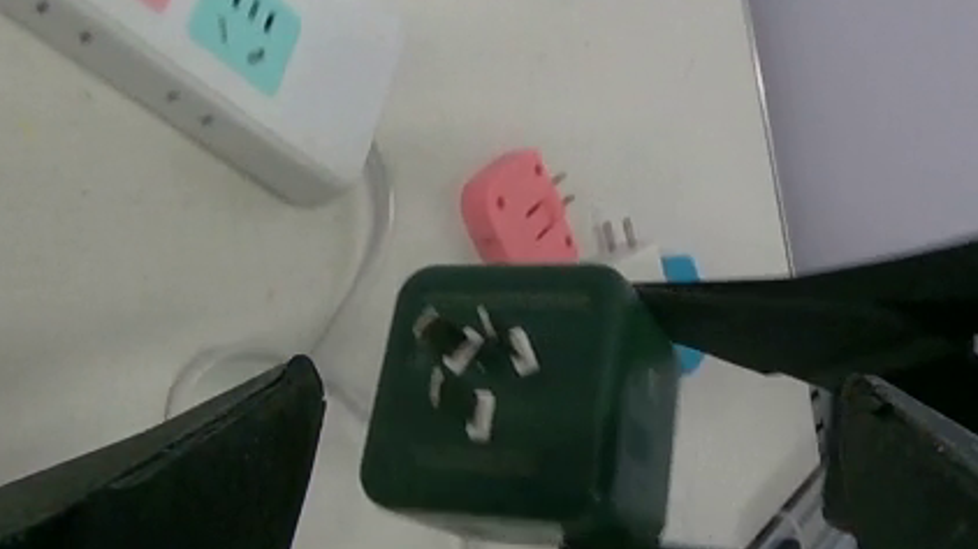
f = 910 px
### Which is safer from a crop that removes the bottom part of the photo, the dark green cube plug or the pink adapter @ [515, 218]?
the pink adapter

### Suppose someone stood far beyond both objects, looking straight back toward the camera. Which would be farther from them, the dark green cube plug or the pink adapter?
the dark green cube plug

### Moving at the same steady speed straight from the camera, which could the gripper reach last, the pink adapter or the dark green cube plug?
the pink adapter

